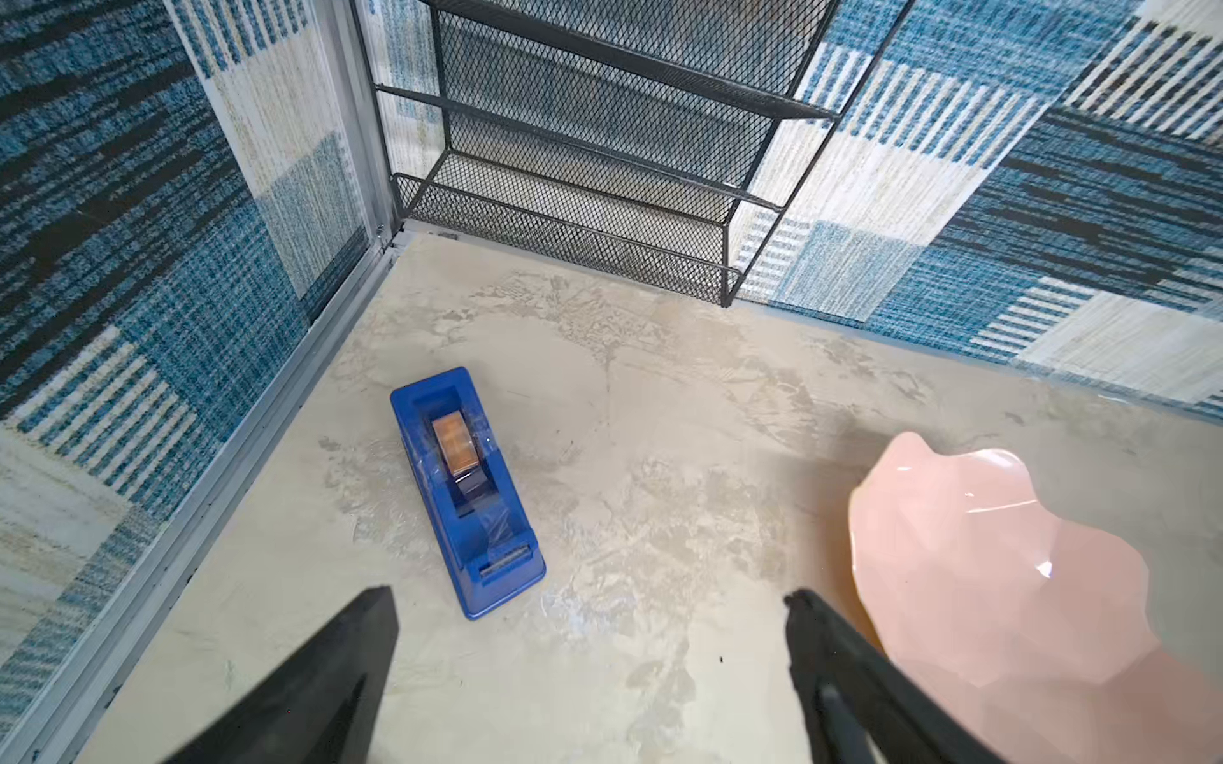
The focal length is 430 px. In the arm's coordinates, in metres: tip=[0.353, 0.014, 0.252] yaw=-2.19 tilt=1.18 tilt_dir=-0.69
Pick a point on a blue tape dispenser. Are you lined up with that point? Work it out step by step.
Blue tape dispenser: at (481, 526)
Where the gripper would land if lowered straight down: (526, 712)
Gap right in the image ≈ -0.040 m
Gap up in the image ≈ 0.087 m
Image right, in the arm's axes = (cos(yaw), sin(yaw)) = (cos(-2.19), sin(-2.19)) = (-0.580, -0.814)
Image up, in the arm's axes = (-sin(yaw), cos(yaw)) = (0.814, -0.580)
Move = gap right · image right + gap up · image up = -0.040 · (-0.580, -0.814) + 0.087 · (0.814, -0.580) = (0.094, -0.018) m
Goal = tip + move = (0.353, 0.014) + (0.094, -0.018) = (0.447, -0.004) m
Distance to move = √(0.094² + (-0.018)²) = 0.096 m
Lined up (within 0.02 m)? 0.096 ≥ 0.02, so no
